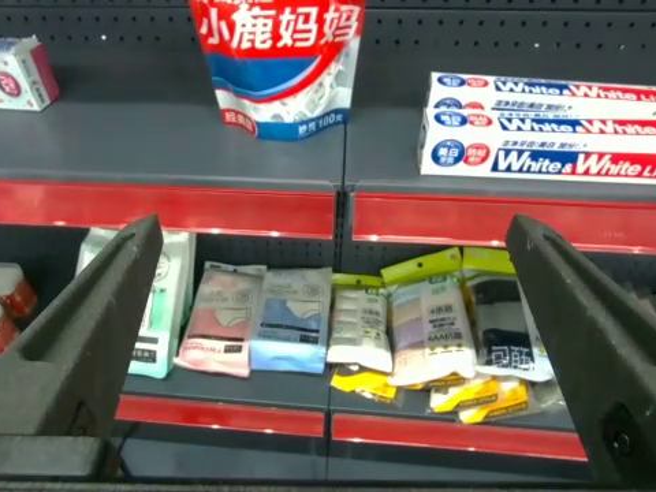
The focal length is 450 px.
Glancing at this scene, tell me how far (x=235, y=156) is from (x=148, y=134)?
0.328ft

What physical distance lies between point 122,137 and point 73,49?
278 mm

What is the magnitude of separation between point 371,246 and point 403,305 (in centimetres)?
11.9

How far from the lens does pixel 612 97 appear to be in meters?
0.401

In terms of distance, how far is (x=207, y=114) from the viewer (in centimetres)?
46.0

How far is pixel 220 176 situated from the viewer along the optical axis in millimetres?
367

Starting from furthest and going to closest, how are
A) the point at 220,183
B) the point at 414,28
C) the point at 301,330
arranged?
the point at 301,330 → the point at 414,28 → the point at 220,183

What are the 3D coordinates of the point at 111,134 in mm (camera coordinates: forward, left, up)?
(423, 209, 107)

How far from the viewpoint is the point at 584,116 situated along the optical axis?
14.69 inches

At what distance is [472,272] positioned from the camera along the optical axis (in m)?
0.765

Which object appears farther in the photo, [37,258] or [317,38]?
[37,258]

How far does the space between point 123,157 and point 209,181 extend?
92 millimetres

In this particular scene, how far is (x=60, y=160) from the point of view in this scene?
38.6 centimetres

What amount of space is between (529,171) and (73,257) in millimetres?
823

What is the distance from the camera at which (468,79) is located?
16.41 inches

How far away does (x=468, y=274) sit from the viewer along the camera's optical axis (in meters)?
0.765

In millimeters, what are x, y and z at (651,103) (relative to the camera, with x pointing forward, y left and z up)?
(397, -266, 118)

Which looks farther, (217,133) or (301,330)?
(301,330)

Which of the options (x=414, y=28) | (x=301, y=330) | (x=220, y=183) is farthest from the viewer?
(x=301, y=330)

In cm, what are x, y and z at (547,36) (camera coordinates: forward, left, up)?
(57.8, -26.7, 25.8)

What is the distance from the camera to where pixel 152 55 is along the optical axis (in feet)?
1.905

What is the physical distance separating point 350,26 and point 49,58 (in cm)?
43.6
